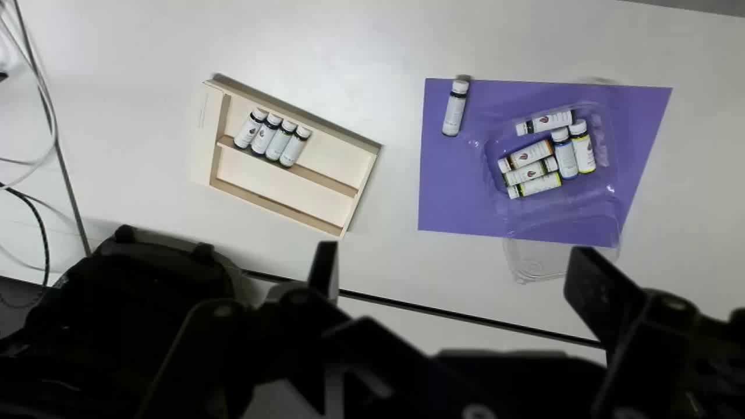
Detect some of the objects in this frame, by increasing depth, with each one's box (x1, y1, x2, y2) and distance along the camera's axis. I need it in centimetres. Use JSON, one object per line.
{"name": "small white bottle", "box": [516, 110, 573, 136], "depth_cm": 59.6}
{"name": "small white bottle", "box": [569, 119, 596, 174], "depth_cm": 59.9}
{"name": "small white bottle", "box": [442, 79, 469, 137], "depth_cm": 60.2}
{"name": "small white bottle", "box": [551, 127, 579, 180], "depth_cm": 61.1}
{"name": "small white bottle", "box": [497, 140, 554, 173], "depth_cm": 62.2}
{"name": "small white bottle", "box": [502, 156, 559, 186], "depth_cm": 63.1}
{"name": "small white bottle", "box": [507, 172, 562, 199], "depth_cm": 63.9}
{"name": "small white bottle", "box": [251, 113, 282, 154], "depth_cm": 67.3}
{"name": "small white bottle", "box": [233, 108, 268, 149], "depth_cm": 67.8}
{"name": "small white bottle", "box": [279, 126, 312, 168], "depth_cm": 67.8}
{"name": "small white bottle", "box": [265, 120, 297, 161], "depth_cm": 67.8}
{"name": "purple paper sheet", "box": [418, 79, 672, 247], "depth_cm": 70.3}
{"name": "clear plastic container", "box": [470, 85, 622, 283], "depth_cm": 70.5}
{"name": "wooden tray", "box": [193, 80, 381, 238], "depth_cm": 73.7}

